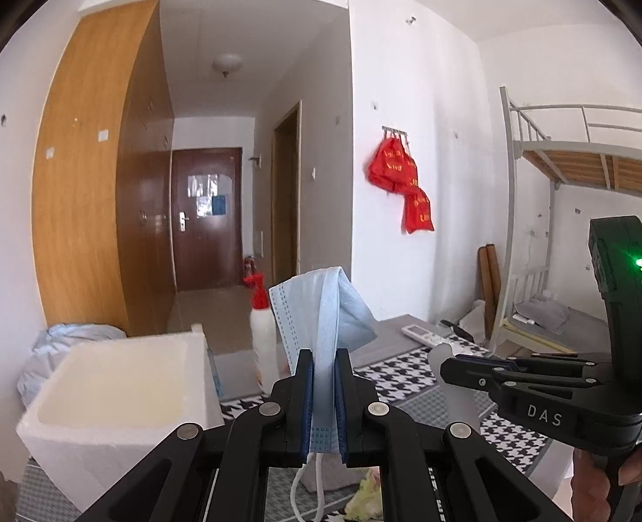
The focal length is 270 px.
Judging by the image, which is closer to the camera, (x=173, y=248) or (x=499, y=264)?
(x=499, y=264)

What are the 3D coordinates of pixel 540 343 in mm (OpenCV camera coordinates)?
(1167, 400, 1008)

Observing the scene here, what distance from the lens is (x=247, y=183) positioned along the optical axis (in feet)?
11.97

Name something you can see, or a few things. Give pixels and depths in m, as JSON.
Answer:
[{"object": "foam box", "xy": [116, 394], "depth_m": 0.216}, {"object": "pale blue face mask", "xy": [321, 316], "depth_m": 0.119}]

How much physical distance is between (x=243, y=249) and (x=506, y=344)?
11.250 ft

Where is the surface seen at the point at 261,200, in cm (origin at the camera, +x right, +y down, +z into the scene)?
(-73.9, -76.6, 323.8)

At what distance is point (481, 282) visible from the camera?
7.055ft

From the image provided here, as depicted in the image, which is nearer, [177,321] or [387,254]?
[387,254]

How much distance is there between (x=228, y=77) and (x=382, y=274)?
8.217 feet

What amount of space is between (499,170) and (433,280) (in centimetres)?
135.1

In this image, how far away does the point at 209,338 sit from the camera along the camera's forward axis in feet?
6.97

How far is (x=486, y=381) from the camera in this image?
12.8 centimetres

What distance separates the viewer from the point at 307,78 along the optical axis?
1.86 m

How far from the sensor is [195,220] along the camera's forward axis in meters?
3.41

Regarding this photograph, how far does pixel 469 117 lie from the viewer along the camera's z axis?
1812mm

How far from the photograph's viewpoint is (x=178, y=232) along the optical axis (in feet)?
10.90

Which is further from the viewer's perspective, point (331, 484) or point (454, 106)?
point (454, 106)

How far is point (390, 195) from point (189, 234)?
290.8cm
